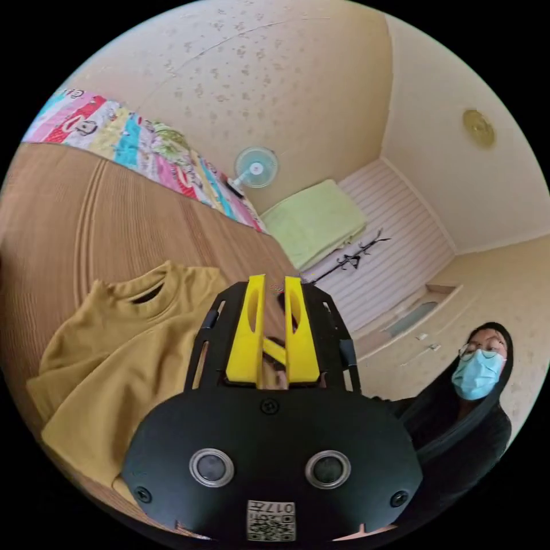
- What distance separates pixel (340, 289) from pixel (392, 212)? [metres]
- 1.715 m
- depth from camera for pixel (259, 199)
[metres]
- 2.166 m
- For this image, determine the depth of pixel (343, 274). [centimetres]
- 267.3 cm
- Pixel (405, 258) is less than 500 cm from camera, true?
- Yes
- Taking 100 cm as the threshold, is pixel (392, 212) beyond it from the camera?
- Yes
